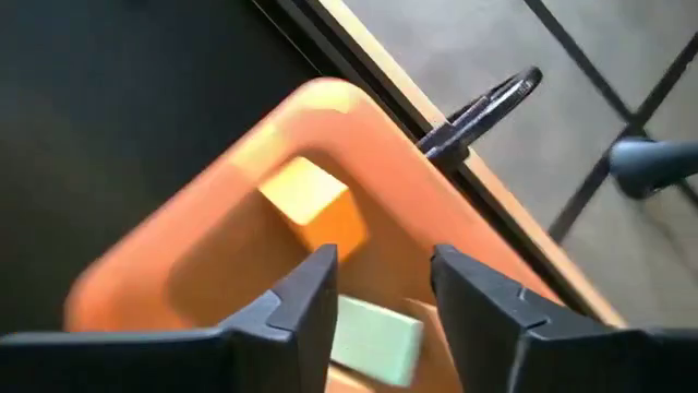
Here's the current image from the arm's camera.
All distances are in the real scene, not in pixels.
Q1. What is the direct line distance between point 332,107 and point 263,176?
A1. Approximately 3.8cm.

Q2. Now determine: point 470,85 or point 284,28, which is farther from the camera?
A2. Point 470,85.

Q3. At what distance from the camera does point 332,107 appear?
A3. Approximately 13.9cm.

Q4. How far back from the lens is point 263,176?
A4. Approximately 13.2cm.

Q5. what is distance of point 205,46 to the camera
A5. Approximately 19.0cm.

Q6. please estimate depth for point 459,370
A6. Approximately 8.6cm.

